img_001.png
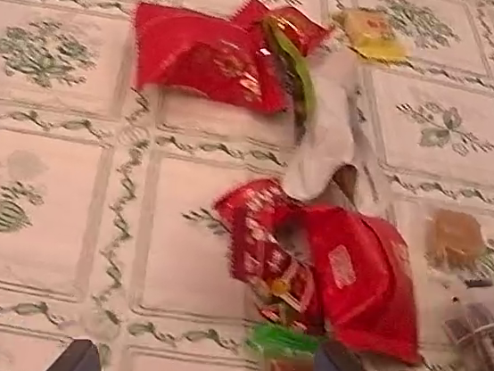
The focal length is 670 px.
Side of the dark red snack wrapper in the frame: right.
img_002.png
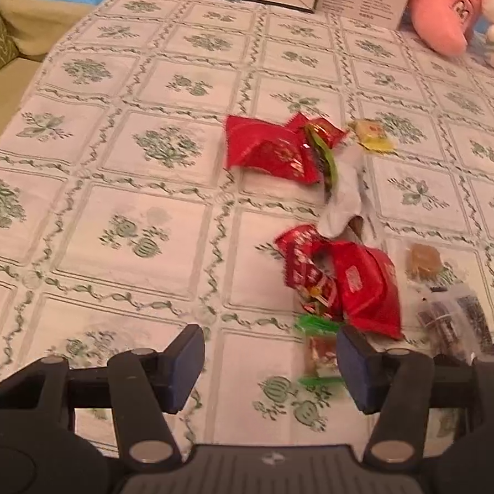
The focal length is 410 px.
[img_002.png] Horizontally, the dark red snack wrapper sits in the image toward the right.
